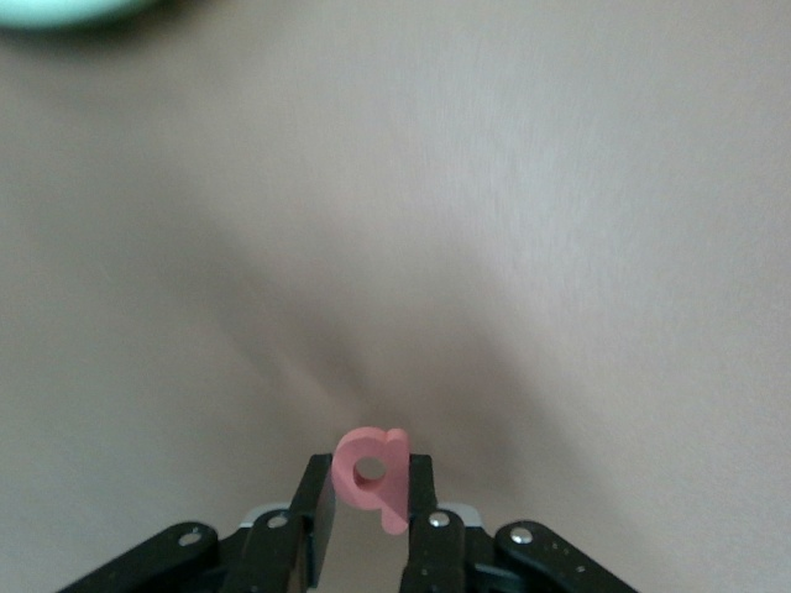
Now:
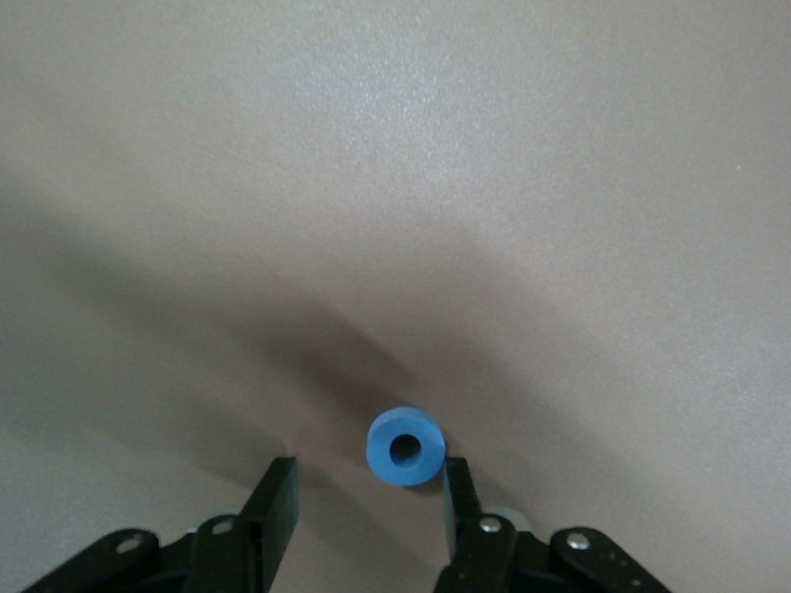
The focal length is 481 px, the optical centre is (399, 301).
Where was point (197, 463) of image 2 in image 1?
out of view
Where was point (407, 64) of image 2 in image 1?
[610, 401]
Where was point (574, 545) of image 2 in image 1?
on the gripper
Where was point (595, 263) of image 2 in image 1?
[708, 577]
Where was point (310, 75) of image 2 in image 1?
[539, 388]
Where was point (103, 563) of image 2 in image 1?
on the gripper
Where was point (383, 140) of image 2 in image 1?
[576, 444]
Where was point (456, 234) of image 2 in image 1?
[608, 522]
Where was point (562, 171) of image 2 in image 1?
[702, 505]
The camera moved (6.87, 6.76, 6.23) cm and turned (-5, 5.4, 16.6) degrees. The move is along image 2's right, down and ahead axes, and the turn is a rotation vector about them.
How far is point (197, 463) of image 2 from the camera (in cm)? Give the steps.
Same point in image 1: out of view, so can't triangulate
Depth by eye ≈ 15.9 cm
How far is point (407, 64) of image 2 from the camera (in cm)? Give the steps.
Same point in image 1: (610, 401)
Lens distortion: small
Without the rotation = (610, 401) rotated by (5, -5.4, -16.6) degrees = (570, 301)
Shift in y = 301 - 64 = 237 px
Pixels from centre = 301 - 301 = 0 px
Depth = (focal length · move down - pixels from centre · move ahead) / shift = (481 · 6.76 - 0 · 6.23) / 237 = (3251.56 - 0) / 237 = 3251.56 / 237 = 13.7 cm
